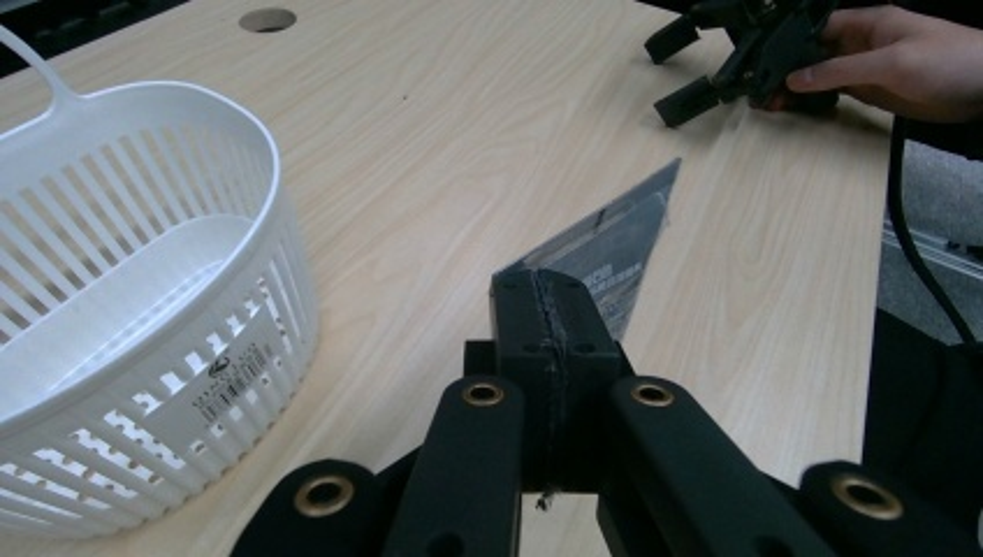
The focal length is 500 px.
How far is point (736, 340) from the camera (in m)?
0.266
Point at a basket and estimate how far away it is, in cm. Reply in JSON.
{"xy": [149, 381], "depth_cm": 14.0}
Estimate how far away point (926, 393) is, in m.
0.344
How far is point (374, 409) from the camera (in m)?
0.229
